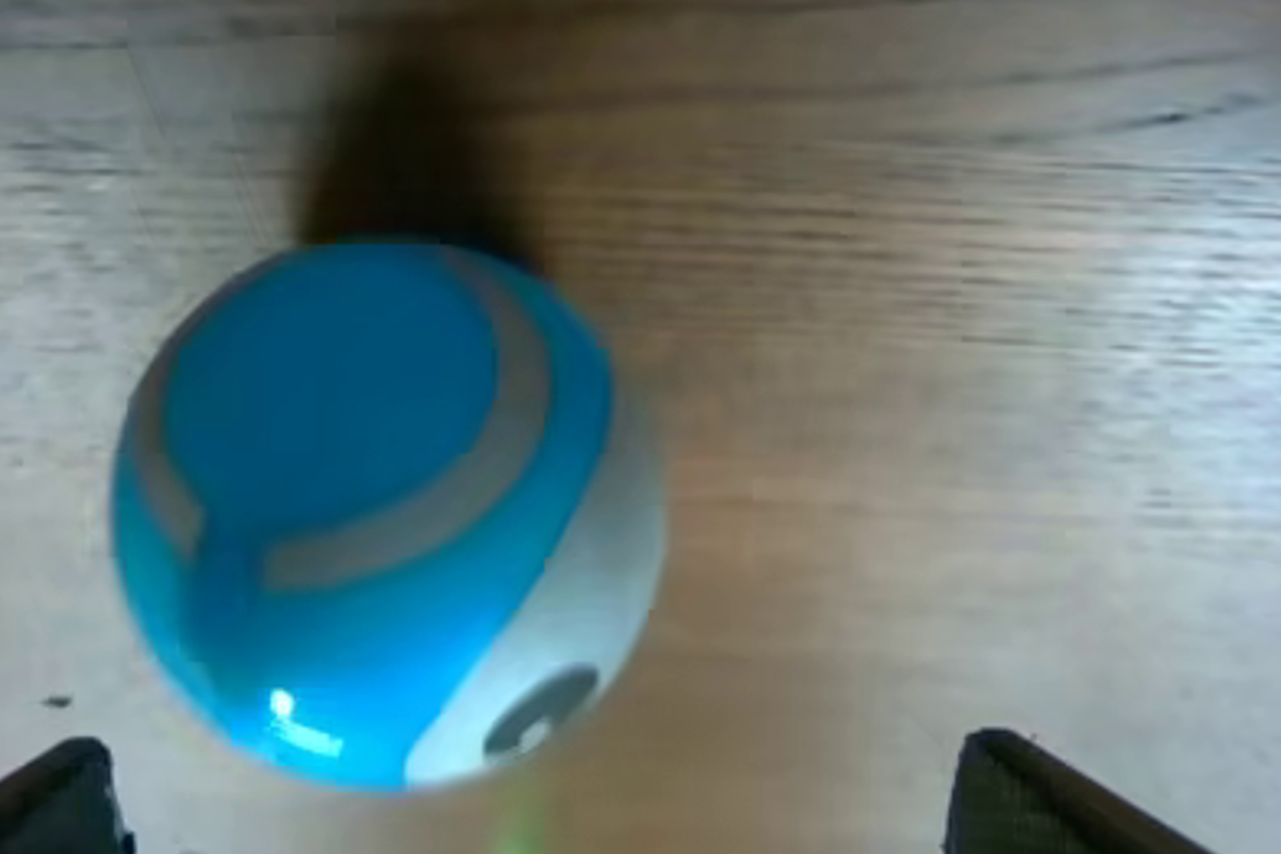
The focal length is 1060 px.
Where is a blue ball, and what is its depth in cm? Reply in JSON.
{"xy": [389, 500], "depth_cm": 9.3}
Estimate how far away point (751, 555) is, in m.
0.17
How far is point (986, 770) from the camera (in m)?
0.09
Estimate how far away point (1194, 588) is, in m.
0.16
